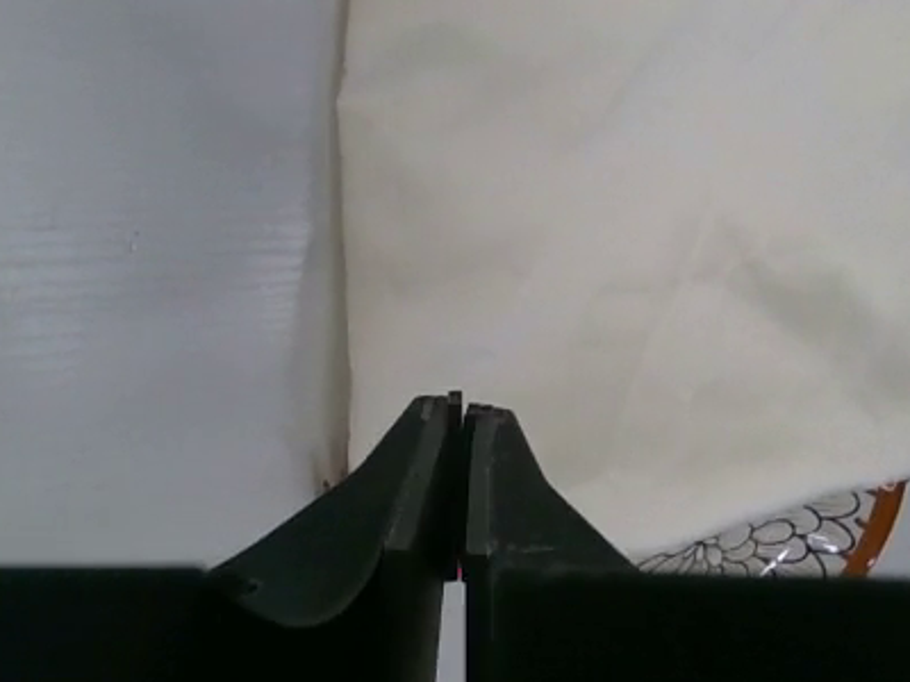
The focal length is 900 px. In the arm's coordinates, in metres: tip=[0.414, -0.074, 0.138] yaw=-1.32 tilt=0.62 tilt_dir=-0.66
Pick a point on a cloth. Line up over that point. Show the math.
Cloth: pixel (774, 96)
Spot straight below the gripper: (253, 188)
Offset right in the image ≈ 0.182 m
Offset up in the image ≈ 0.003 m
Image right, in the arm's axes = (cos(yaw), sin(yaw)) = (cos(-1.32), sin(-1.32)) = (0.248, -0.969)
Image up, in the arm's axes = (-sin(yaw), cos(yaw)) = (0.969, 0.248)
Move = offset right · image right + offset up · image up = 0.182 · (0.248, -0.969) + 0.003 · (0.969, 0.248) = (0.048, -0.176) m
New position = tip + move = (0.414, -0.074) + (0.048, -0.176) = (0.462, -0.250) m
Distance to move = √(0.048² + (-0.176)²) = 0.182 m
Lined up before moving (within 0.02 m)? 0.182 ≥ 0.02, so no
